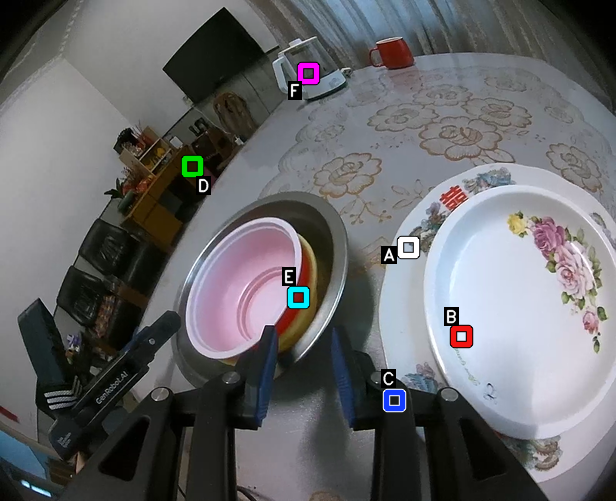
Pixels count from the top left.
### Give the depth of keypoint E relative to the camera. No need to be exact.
14 cm.

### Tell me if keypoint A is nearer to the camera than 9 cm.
No.

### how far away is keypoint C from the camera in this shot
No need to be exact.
6 cm.

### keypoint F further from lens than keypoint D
No.

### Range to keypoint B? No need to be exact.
11 cm.

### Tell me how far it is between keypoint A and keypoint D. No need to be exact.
302 cm.

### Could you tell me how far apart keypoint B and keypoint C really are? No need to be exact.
7 cm.

